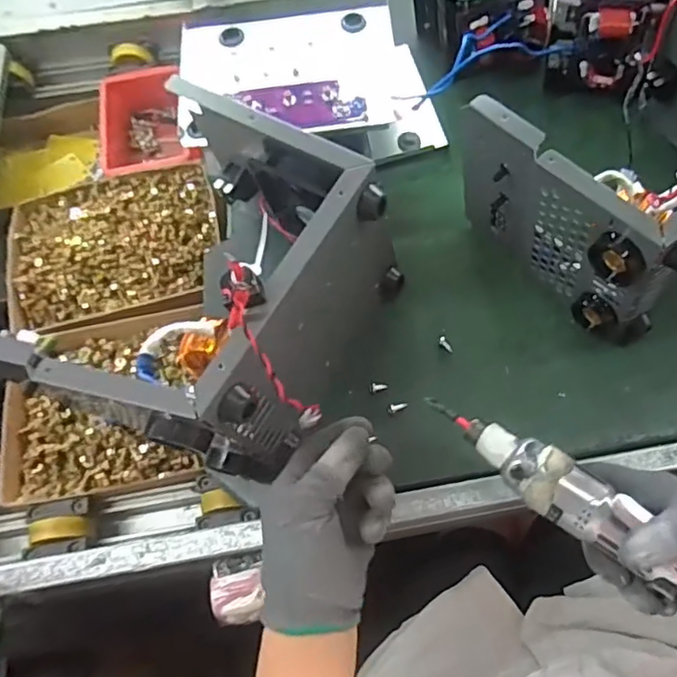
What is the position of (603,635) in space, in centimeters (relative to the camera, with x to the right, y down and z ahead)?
(21.8, 24.4, 42.0)

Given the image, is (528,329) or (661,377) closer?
(661,377)

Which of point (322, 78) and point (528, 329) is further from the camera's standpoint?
point (322, 78)

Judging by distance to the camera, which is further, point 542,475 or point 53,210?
point 53,210

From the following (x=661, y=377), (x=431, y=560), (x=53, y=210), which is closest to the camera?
(x=661, y=377)

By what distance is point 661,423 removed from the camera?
16.68 inches

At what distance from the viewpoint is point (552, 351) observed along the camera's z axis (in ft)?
1.543

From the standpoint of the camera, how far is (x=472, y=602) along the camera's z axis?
0.510m

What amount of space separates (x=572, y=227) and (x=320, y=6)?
498mm

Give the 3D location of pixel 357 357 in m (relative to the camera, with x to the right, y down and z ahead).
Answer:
(0.024, 0.019, 0.506)

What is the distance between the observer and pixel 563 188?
1.252ft

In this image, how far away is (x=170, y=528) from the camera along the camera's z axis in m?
0.565

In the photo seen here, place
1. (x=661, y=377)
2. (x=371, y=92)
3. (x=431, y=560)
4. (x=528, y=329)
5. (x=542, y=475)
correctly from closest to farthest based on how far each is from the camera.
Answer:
(x=542, y=475), (x=661, y=377), (x=528, y=329), (x=371, y=92), (x=431, y=560)

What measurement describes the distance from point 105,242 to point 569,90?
50.2cm

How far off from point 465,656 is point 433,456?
0.597ft

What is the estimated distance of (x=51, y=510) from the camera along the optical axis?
54.8cm

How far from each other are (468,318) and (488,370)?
52mm

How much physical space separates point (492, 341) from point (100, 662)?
2.160 ft

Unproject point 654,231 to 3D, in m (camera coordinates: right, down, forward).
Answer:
(0.205, -0.069, 0.336)

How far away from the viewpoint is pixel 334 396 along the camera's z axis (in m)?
0.498

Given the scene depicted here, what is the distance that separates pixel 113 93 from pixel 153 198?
168 mm

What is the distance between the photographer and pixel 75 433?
0.579 m

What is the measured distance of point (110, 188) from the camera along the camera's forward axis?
698 mm
